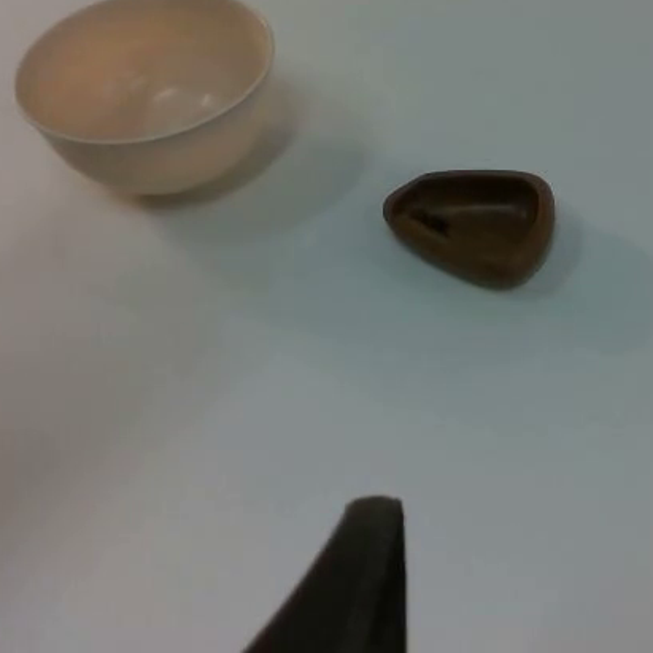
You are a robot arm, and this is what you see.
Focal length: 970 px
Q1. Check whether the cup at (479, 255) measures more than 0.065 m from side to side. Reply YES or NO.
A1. YES

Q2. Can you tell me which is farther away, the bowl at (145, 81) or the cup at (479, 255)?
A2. the bowl

